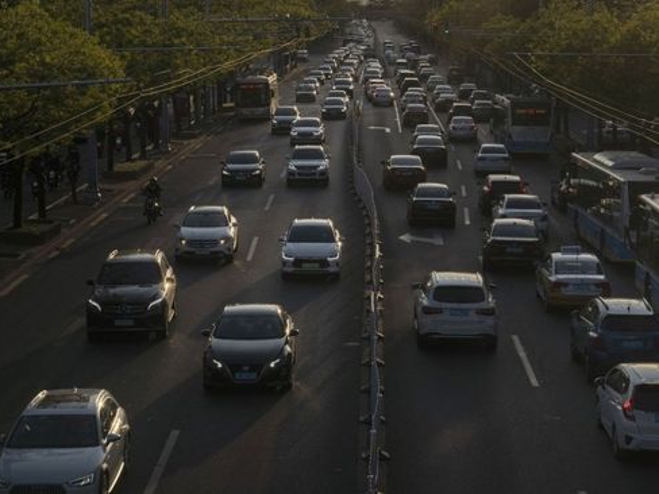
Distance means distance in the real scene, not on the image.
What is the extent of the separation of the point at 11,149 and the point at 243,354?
17102 millimetres

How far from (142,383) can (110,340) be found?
443 cm

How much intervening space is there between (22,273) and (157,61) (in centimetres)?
3168

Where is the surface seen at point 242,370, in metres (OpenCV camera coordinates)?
(-1.69, 2.40, 28.09)

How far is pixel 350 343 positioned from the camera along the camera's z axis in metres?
33.4

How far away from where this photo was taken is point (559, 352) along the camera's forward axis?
32549 millimetres

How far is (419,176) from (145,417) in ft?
115

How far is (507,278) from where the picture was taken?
42.3 metres

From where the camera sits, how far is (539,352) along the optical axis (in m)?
32.5

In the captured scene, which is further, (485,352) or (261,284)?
(261,284)

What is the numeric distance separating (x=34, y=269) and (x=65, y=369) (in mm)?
13355

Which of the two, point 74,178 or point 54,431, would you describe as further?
point 74,178

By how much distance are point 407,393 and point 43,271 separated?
58.4 feet

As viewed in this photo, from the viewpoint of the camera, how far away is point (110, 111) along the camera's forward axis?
5081 cm

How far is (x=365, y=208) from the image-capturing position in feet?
176

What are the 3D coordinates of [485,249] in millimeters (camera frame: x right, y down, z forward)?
(4625, 60, 42602)

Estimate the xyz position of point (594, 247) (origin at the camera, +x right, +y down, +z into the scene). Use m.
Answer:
(8.65, 0.02, 46.74)

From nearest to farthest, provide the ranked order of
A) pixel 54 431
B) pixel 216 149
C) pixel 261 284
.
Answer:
pixel 54 431 < pixel 261 284 < pixel 216 149

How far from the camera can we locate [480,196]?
56.0 m

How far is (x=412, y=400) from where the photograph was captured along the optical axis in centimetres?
2828

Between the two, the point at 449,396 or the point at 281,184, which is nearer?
the point at 449,396

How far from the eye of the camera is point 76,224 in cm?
5232

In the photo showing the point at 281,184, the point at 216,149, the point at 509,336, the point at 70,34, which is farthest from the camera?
the point at 216,149
